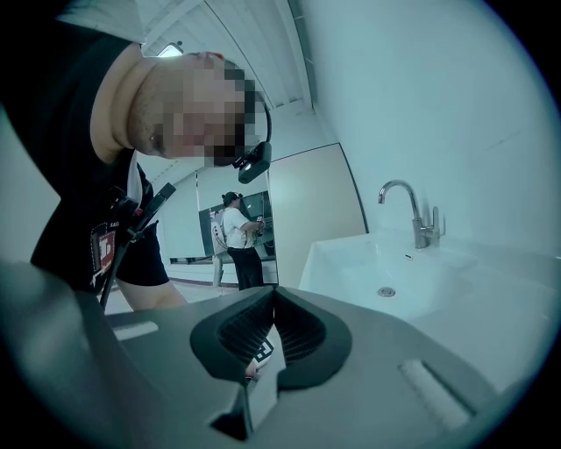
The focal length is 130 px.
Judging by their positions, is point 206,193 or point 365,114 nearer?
point 365,114

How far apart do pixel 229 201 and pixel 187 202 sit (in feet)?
6.069

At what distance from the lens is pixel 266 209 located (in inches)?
91.95

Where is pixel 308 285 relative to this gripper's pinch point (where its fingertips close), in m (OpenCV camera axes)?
(0.084, 0.110, 0.205)

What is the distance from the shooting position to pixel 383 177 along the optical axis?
63.6cm

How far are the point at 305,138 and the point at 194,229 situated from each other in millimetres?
2980

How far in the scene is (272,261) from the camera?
86.28 inches

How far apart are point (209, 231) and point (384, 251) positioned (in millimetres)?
2915

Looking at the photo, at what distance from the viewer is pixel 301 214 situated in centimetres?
130.8

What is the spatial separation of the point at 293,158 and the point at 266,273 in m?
1.803

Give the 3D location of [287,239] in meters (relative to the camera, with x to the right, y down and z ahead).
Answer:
(0.094, 0.185, 1.314)

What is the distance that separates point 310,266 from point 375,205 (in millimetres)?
764

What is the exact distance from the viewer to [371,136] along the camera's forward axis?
24.64 inches

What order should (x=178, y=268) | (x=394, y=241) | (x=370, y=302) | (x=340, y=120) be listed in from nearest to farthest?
(x=370, y=302), (x=394, y=241), (x=340, y=120), (x=178, y=268)

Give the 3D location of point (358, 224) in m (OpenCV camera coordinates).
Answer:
(0.746, 0.032, 1.098)

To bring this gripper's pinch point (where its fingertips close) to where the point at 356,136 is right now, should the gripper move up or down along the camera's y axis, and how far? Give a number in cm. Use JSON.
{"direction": "up", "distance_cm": 72.1}

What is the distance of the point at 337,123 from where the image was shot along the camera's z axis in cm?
112.4

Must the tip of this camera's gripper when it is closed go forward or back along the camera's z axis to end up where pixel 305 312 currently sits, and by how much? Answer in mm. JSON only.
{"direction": "back", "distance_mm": 40}

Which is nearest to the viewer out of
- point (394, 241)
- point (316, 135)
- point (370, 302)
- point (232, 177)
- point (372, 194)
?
point (370, 302)

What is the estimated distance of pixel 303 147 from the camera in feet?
5.864

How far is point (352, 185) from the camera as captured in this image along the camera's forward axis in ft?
3.859

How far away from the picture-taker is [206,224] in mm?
2693

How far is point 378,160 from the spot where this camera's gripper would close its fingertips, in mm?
919

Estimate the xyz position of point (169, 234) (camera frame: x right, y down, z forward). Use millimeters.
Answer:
(-3059, 372, 3112)

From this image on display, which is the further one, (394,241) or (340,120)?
(340,120)

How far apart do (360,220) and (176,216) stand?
3.961 meters

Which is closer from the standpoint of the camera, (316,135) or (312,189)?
(312,189)
